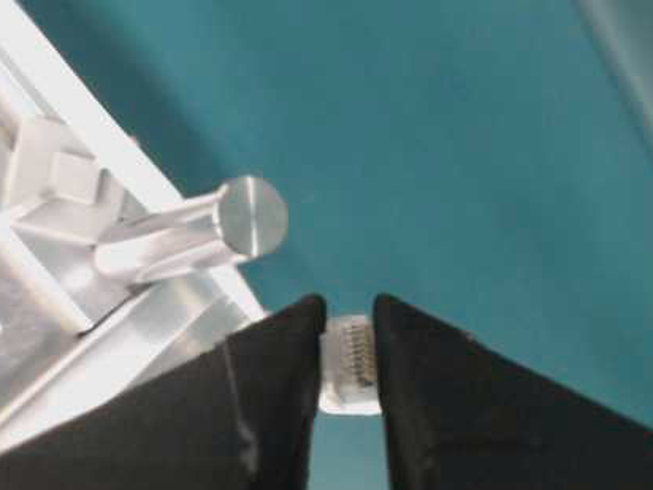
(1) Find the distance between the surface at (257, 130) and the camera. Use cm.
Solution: 24.1 cm
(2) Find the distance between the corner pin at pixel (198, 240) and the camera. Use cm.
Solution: 15.3 cm
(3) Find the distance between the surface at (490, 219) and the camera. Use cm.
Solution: 27.1 cm
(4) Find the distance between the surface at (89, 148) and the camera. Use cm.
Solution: 18.5 cm
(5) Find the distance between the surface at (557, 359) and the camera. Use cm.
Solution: 27.4 cm
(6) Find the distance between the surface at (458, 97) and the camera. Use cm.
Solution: 27.1 cm
